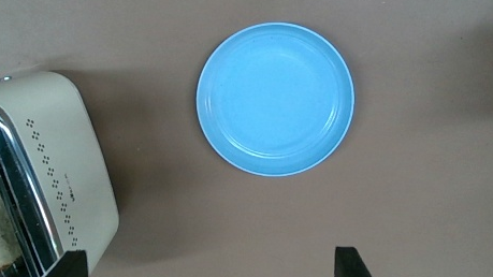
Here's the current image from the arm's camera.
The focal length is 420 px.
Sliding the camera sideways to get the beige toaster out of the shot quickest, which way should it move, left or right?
right
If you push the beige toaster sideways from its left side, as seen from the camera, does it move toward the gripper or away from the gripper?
toward the gripper
